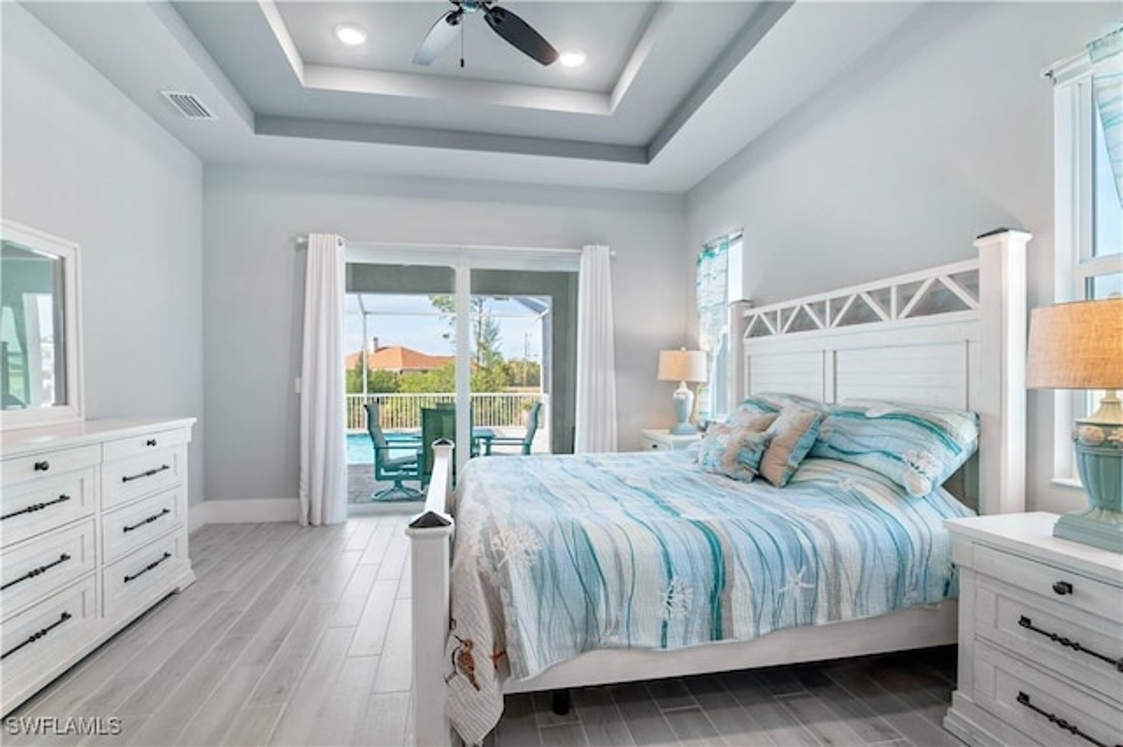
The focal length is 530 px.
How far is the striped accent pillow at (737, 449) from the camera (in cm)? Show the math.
Edge pixels: (700, 441), (761, 459)
Actual size ≈ 30.7 cm
Size in pixels = √((761 - 700)² + (459 - 441)²) = 64 px
Depth = focal length · actual size / size in pixels = 530 · 30.7 / 64 = 254.2 cm
